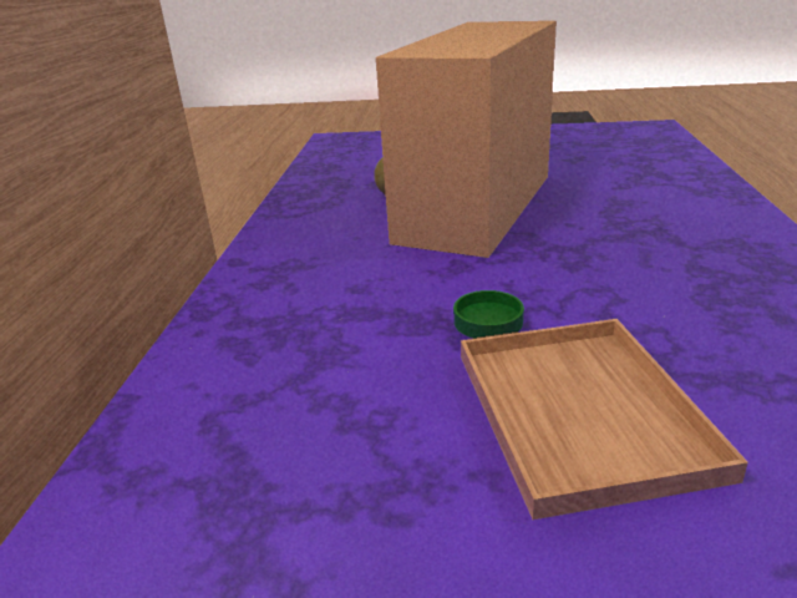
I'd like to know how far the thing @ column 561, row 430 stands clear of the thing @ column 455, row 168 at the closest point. 16 centimeters
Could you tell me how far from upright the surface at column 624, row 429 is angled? 90 degrees
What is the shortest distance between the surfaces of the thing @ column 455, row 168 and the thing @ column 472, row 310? 9 centimeters
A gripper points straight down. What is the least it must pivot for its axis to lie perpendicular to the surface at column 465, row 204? 90 degrees
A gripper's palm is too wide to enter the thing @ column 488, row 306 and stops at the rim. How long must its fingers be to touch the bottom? 1 centimeter
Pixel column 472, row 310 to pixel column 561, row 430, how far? 16 centimeters
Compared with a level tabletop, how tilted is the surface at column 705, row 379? 0 degrees
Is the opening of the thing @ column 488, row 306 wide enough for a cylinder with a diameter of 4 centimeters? yep
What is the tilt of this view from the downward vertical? 61 degrees
